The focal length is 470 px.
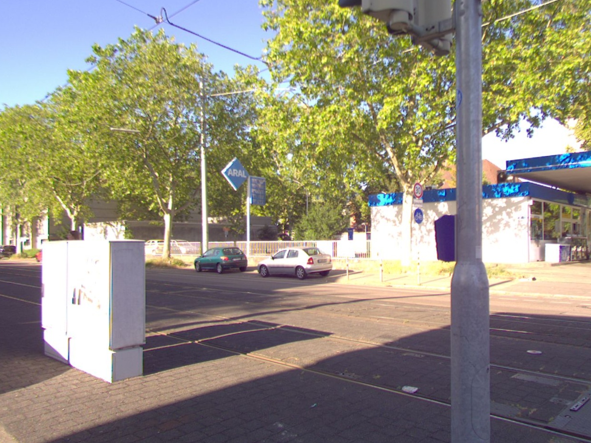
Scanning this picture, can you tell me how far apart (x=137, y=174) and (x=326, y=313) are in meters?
31.5

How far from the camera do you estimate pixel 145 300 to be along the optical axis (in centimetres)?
509

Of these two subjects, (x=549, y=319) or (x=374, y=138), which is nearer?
(x=549, y=319)

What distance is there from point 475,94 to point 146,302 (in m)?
4.19

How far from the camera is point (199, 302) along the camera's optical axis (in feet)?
36.9

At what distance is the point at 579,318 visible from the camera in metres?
7.98

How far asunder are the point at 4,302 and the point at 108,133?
2194 cm

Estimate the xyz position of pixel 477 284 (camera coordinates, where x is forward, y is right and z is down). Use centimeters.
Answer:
(1632, 655, 221)

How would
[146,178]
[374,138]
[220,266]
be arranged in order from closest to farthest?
[374,138] < [220,266] < [146,178]

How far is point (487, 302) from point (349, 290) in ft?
16.9

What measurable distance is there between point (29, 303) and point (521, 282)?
15.3 metres

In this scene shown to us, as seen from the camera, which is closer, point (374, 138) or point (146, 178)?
point (374, 138)

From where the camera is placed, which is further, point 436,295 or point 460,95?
point 436,295

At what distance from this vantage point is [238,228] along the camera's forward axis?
5158cm

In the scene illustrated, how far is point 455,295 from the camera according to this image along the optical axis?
13.5 meters

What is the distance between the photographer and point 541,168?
21119mm

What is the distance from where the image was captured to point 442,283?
688 inches

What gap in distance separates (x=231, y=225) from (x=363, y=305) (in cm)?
4317

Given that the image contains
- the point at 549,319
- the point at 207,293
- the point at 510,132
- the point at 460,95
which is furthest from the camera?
the point at 510,132

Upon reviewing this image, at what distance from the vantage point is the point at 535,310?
929cm

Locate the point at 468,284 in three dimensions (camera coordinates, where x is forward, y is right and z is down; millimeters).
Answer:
(16648, 6344, 2243)

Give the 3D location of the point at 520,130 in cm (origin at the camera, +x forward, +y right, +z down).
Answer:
(2020, 998, -393)

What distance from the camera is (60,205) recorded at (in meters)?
44.7
